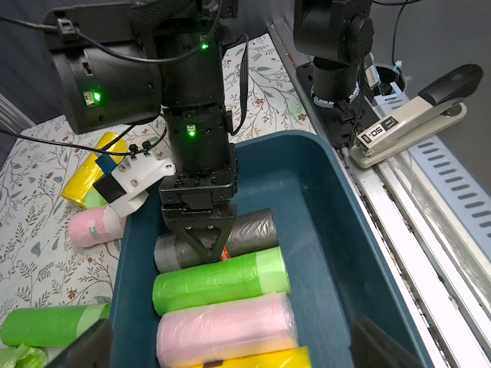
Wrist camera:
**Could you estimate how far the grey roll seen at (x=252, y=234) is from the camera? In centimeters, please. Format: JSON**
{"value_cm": 26.8}

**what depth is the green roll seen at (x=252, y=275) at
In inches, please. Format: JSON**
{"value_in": 9.4}

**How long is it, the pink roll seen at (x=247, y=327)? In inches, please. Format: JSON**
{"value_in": 5.0}

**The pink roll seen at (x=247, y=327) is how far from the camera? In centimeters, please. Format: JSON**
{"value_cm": 20.8}

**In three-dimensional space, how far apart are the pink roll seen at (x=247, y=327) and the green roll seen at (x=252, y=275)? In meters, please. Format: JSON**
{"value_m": 0.045}

